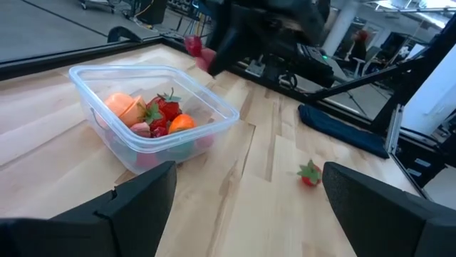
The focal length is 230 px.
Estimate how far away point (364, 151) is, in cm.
55.4
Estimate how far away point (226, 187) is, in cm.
30.6
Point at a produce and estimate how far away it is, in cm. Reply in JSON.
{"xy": [309, 173], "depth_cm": 38.2}
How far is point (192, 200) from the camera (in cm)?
26.9
